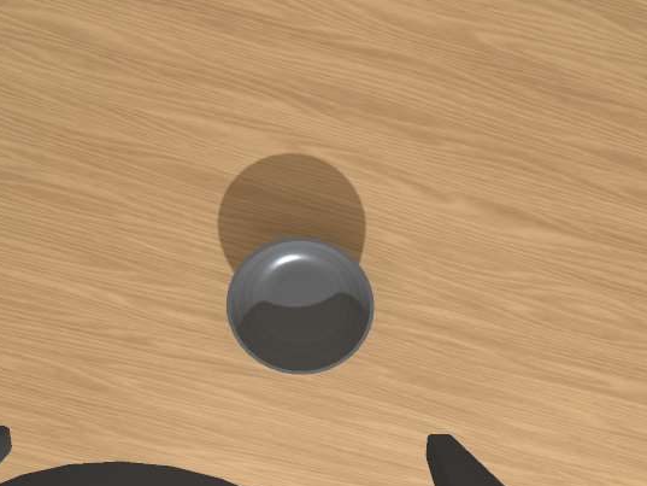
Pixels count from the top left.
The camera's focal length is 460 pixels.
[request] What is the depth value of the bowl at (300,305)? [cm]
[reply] The depth is 35.5 cm.
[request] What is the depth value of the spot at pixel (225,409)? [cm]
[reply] The depth is 38.4 cm.
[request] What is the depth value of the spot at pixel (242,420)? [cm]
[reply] The depth is 38.6 cm.
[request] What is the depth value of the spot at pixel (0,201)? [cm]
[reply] The depth is 33.8 cm.
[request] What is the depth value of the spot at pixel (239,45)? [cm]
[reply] The depth is 31.1 cm.
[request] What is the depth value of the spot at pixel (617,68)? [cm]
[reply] The depth is 31.5 cm.
